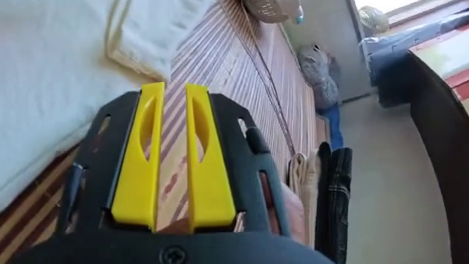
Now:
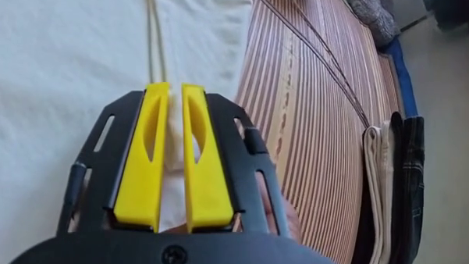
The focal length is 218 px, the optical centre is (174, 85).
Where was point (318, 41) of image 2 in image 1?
[263, 67]
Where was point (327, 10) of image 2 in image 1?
[277, 53]
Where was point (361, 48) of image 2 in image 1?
[301, 98]
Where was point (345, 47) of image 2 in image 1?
[286, 86]
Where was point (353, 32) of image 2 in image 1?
[296, 81]
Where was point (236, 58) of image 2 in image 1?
[190, 19]
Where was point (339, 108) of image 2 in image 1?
[270, 124]
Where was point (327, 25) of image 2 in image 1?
[274, 61]
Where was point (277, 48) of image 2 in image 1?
[225, 45]
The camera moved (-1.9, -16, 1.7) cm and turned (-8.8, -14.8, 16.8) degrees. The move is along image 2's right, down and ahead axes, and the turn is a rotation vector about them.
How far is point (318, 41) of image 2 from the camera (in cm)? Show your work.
Same point in image 1: (263, 67)
Lens distortion: too large to triangulate
Depth ≈ 65.7 cm
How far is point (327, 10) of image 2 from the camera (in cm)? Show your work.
Same point in image 1: (277, 53)
Lens distortion: too large to triangulate
Depth ≈ 89.8 cm
